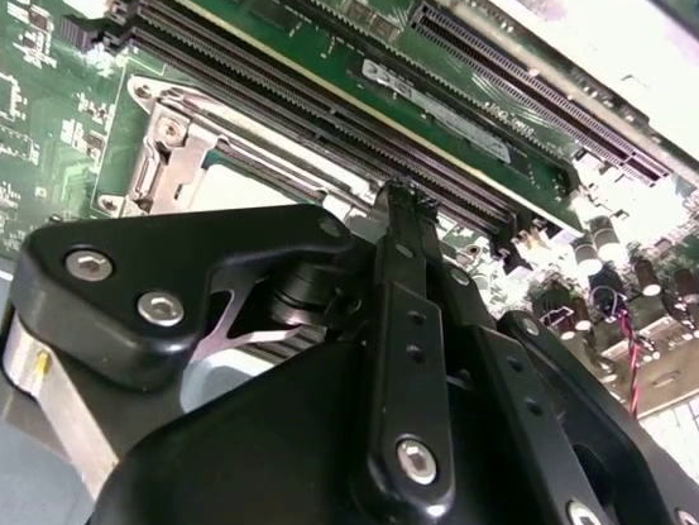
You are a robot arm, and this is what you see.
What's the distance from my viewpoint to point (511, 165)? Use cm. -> Close to 13.5 centimetres.
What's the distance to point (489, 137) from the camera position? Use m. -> Approximately 0.139 metres.
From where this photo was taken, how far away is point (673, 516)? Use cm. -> About 7.5 centimetres.
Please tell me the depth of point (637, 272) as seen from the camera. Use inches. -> I'd say 7.1 inches.
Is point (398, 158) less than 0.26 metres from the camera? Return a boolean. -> true
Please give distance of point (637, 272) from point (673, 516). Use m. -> Close to 0.124 metres.
